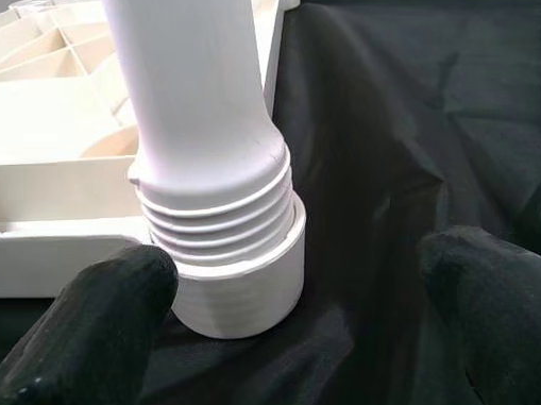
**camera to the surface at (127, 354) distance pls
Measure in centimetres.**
about 7.1 cm

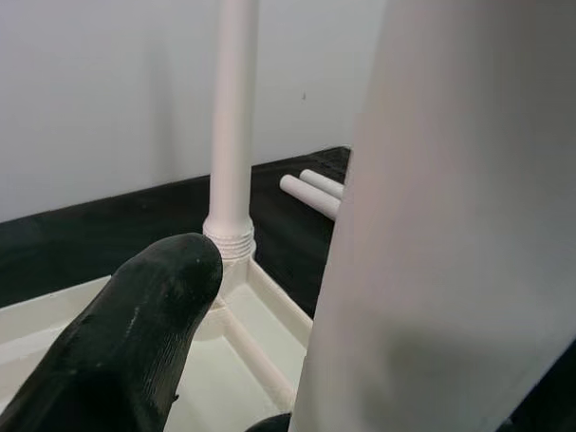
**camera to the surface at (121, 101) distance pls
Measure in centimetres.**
about 42.6 cm

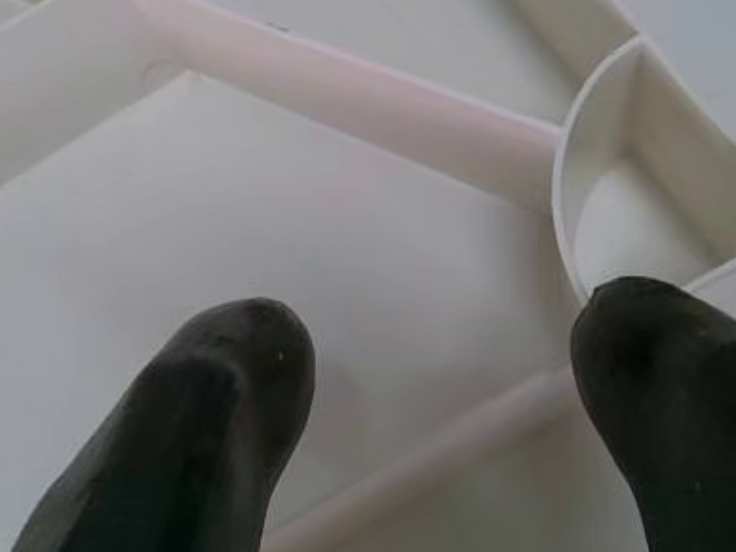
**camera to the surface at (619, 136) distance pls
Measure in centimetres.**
about 12.7 cm

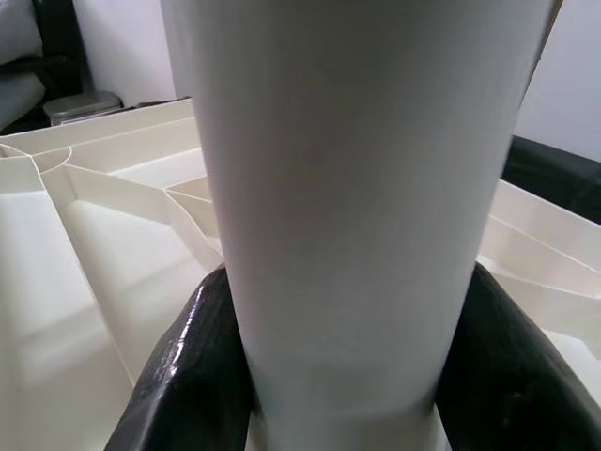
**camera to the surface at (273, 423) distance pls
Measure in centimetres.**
about 6.7 cm

